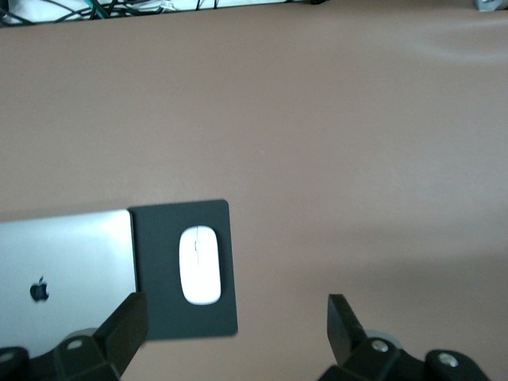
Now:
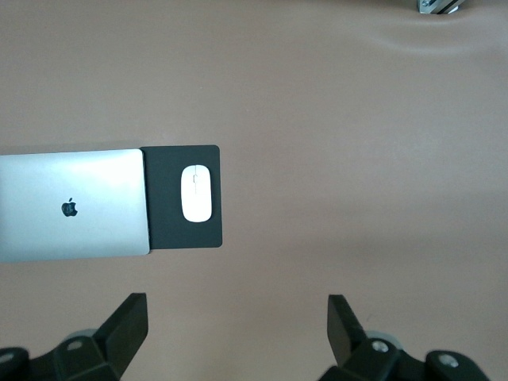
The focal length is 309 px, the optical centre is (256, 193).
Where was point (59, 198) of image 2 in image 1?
[28, 278]
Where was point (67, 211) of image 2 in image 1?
[37, 295]
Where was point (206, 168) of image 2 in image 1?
[212, 230]
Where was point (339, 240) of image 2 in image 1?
[401, 322]
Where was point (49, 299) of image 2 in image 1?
out of view
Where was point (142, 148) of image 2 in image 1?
[130, 209]
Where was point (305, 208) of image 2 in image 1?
[349, 278]
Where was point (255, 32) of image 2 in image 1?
[267, 55]
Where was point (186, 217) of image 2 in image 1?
[187, 298]
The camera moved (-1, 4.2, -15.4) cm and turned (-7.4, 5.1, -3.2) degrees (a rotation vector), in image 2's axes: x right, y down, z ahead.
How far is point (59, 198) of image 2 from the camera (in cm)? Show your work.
Same point in image 1: (28, 278)
Lens distortion: small
Corrected for the turn = (28, 278) rotated by (7.4, -5.1, 3.2) degrees = (-15, 227)
Disparity in x = -15 - 59 = -74 px
Pixels from centre = -15 - 256 = -271 px
Depth = (focal length · move right - pixels from centre · move ahead) / disparity = (309 · (-1) - (-271) · (-15.4)) / (-74) = (-309 - 4173.4) / (-74) = -4482.4 / (-74) = 60.6 cm
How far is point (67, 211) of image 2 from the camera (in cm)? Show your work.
Same point in image 1: (37, 295)
Lens distortion: small
Corrected for the turn = (37, 295) rotated by (7.4, -5.1, 3.2) degrees = (-4, 244)
Disparity in x = -4 - 67 = -71 px
Pixels from centre = -4 - 256 = -260 px
Depth = (focal length · move right - pixels from centre · move ahead) / disparity = (309 · (-1) - (-260) · (-15.4)) / (-71) = (-309 - 4004) / (-71) = -4313 / (-71) = 60.7 cm
